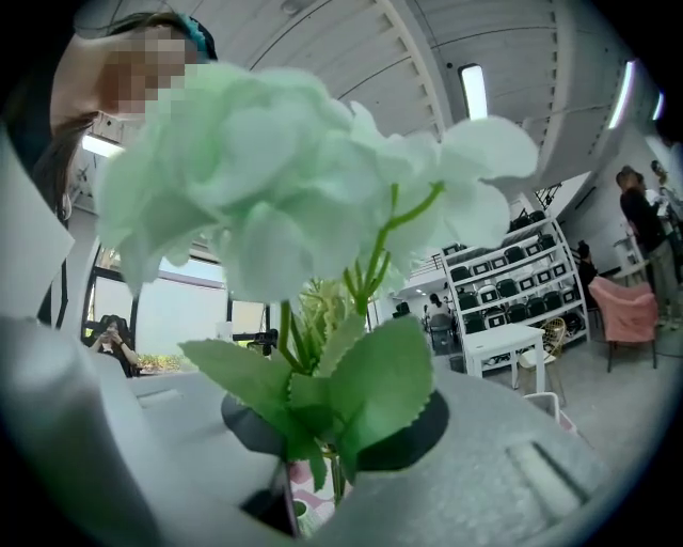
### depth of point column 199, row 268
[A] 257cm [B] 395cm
[A] 257cm

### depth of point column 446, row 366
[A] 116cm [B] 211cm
[B] 211cm

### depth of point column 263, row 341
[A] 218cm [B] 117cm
[A] 218cm

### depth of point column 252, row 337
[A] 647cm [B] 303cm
[B] 303cm

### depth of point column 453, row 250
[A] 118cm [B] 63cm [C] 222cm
[C] 222cm

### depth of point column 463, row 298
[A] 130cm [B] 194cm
[B] 194cm

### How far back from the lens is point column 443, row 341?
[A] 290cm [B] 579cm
[A] 290cm

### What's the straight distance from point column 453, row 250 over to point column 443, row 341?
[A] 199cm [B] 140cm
[A] 199cm

